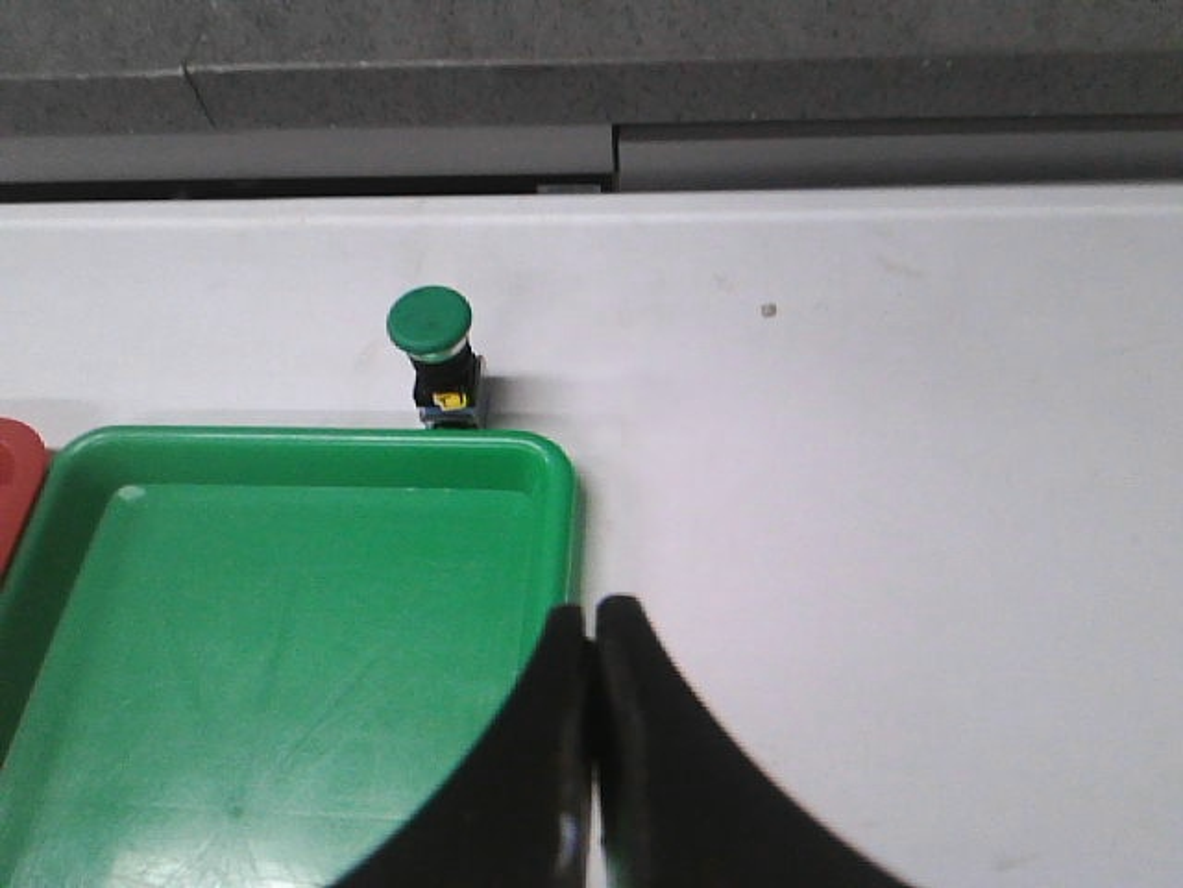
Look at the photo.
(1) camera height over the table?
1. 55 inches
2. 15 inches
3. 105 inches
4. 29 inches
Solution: 2
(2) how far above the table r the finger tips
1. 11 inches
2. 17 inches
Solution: 1
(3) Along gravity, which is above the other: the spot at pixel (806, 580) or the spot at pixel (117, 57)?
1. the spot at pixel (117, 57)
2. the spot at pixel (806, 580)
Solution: 1
